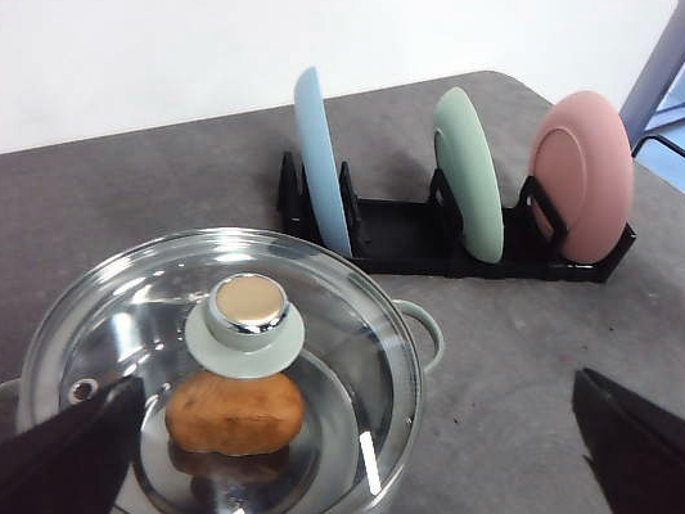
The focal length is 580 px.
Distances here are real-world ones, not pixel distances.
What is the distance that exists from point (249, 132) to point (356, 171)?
16.0 cm

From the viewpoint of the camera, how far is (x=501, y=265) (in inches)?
26.59

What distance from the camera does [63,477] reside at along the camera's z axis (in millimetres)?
86

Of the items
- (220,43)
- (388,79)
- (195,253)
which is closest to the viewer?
(195,253)

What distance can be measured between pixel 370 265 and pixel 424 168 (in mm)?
248

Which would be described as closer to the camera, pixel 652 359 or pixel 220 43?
pixel 652 359

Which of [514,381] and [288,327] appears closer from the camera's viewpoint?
[288,327]

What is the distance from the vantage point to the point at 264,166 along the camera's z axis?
770 millimetres

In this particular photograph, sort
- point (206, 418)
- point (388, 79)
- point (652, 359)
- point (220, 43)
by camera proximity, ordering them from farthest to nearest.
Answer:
point (388, 79), point (220, 43), point (652, 359), point (206, 418)

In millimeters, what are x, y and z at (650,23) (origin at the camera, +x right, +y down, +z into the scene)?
(756, -572, 1398)

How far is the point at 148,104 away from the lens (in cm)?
76.6

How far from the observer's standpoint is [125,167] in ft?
2.345

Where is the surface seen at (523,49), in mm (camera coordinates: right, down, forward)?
(367, -421, 1166)

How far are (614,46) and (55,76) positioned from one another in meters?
1.239

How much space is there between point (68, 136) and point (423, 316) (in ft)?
1.719

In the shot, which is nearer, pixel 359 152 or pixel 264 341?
pixel 264 341

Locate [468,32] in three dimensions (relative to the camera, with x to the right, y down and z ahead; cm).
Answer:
(22.6, -40.3, 103.5)

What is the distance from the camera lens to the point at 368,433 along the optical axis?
445 millimetres

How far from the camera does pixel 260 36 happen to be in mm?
793

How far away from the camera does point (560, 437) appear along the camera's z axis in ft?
1.779

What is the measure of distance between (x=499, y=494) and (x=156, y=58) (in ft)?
2.034

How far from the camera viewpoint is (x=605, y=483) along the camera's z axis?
101mm

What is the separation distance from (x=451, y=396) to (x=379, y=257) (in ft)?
0.575
